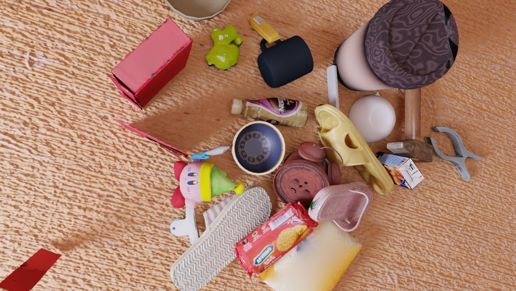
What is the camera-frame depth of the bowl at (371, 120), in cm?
86.2
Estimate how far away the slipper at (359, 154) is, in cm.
82.5
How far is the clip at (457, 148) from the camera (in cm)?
92.9
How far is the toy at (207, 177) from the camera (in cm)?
74.8
